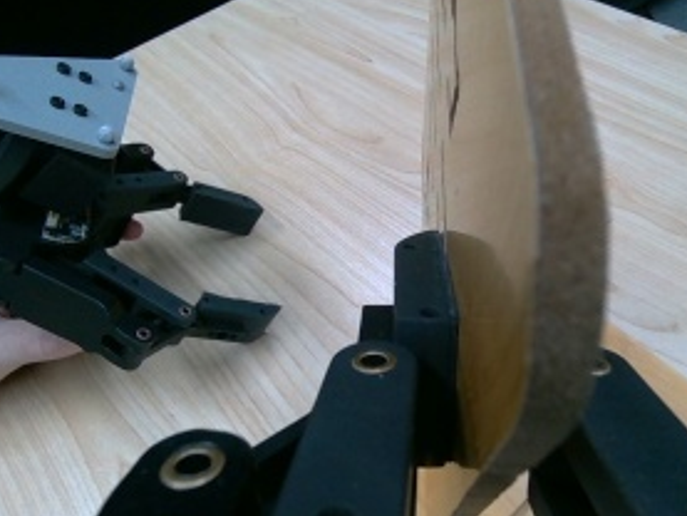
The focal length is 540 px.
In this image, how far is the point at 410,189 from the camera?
325 millimetres

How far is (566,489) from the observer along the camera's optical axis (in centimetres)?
6.6

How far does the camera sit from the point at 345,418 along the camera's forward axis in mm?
65

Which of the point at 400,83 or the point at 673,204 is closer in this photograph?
the point at 673,204

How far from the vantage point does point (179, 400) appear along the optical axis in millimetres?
264

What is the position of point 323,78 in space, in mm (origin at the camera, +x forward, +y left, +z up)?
(410, 14, 135)

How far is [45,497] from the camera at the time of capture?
9.68 inches

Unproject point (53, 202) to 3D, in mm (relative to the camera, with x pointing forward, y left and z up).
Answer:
(220, 110, 21)

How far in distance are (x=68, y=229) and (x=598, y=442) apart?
22.2cm

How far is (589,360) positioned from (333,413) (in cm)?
3.3

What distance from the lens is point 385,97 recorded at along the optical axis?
38.3 cm

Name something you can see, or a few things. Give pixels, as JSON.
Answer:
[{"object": "board", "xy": [507, 212]}]

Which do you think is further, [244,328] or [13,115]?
[244,328]

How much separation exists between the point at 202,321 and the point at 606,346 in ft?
0.59

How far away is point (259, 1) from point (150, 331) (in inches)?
14.81

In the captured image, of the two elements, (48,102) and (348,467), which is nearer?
(348,467)

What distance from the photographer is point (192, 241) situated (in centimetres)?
32.8

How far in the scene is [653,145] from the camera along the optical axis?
31.2 centimetres
